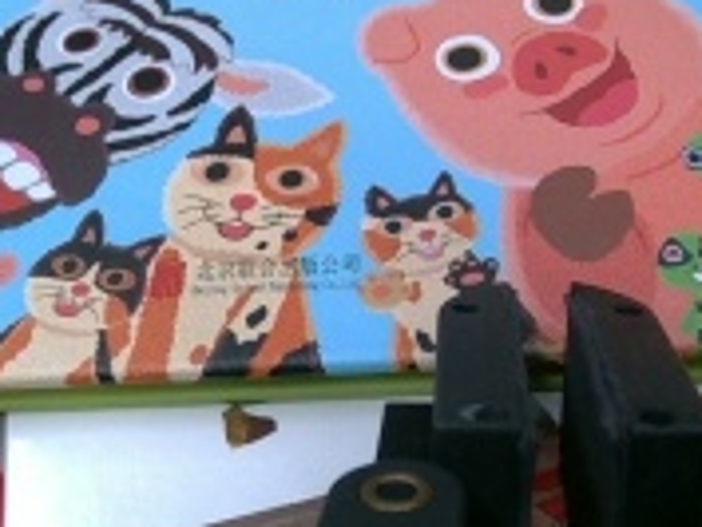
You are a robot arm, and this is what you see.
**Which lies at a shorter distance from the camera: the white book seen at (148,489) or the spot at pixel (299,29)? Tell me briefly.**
The white book seen at (148,489) is nearer the lens.

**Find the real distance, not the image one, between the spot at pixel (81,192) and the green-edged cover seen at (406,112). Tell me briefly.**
About 0.042 m apart.

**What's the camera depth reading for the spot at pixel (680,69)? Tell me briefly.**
Roughly 0.112 m from the viewpoint.

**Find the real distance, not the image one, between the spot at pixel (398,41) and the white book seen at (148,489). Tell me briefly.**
Best guess: 0.069 m.

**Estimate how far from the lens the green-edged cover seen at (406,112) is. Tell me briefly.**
Its depth is about 0.113 m.

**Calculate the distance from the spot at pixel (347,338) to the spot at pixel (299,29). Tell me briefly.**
roughly 0.054 m

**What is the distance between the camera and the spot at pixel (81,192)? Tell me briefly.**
0.111 m, roughly.

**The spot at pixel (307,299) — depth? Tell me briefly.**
Roughly 0.099 m from the viewpoint.

